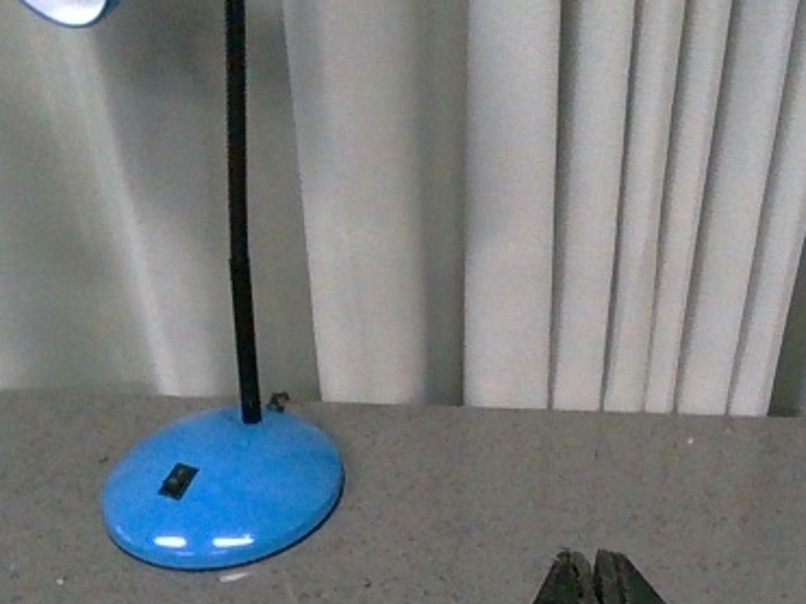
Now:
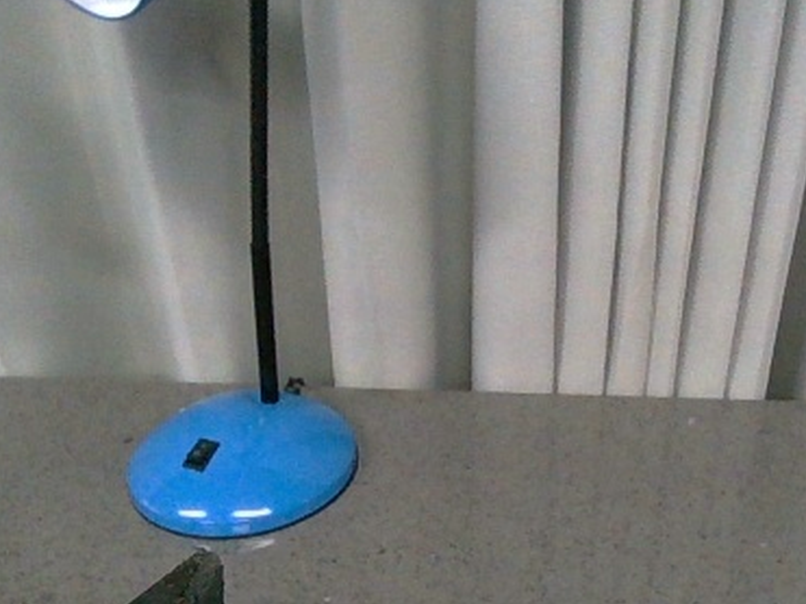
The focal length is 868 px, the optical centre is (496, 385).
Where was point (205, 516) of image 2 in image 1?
[183, 544]
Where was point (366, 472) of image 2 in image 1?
[352, 496]
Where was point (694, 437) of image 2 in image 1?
[694, 458]
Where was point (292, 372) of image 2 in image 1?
[275, 387]
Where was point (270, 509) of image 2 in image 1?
[252, 537]
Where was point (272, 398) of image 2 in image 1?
[254, 418]
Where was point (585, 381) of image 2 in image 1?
[581, 396]
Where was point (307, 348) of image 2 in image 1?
[292, 360]
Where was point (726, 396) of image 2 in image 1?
[727, 413]
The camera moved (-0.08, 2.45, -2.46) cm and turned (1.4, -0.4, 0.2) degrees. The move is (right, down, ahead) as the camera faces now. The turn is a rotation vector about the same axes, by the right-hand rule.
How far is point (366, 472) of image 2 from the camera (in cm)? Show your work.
Match in image 1: (352, 496)
Lens distortion: small
Without the rotation = (352, 496) rotated by (-1.4, 0.4, -0.2) degrees = (358, 518)
Shift in y = 518 - 472 = 46 px
Pixels from centre = 518 - 385 = 133 px
Depth = (focal length * move down - pixels from centre * move ahead) / shift = (868 * 2.45 - 133 * (-2.46)) / 46 = (2126.6 - (-327.18)) / 46 = 2453.78 / 46 = 53.3 cm
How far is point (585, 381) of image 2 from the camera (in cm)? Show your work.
Match in image 1: (581, 396)
Lens distortion: small
Without the rotation = (581, 396) rotated by (-1.4, 0.4, -0.2) degrees = (587, 417)
Shift in y = 417 - 381 = 36 px
Pixels from centre = 417 - 385 = 32 px
Depth = (focal length * move down - pixels from centre * move ahead) / shift = (868 * 2.45 - 32 * (-2.46)) / 36 = (2126.6 - (-78.72)) / 36 = 2205.32 / 36 = 61.3 cm
